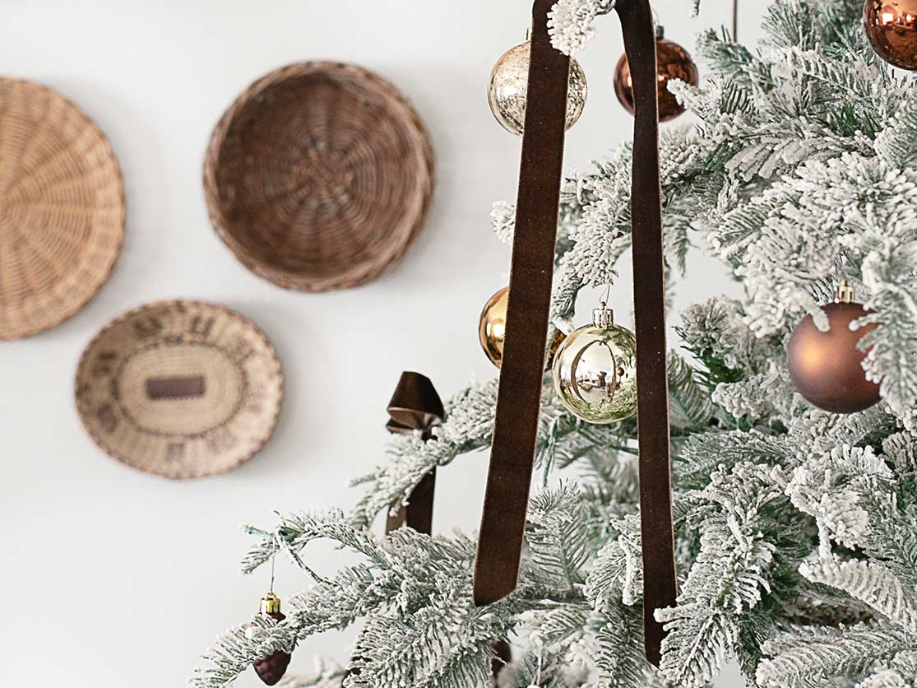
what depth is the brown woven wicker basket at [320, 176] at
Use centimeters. 186.9
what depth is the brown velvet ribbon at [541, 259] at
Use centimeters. 118.3
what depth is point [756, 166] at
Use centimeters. 117.3
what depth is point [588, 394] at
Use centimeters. 121.9
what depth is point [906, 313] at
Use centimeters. 97.7
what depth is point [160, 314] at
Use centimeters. 185.9
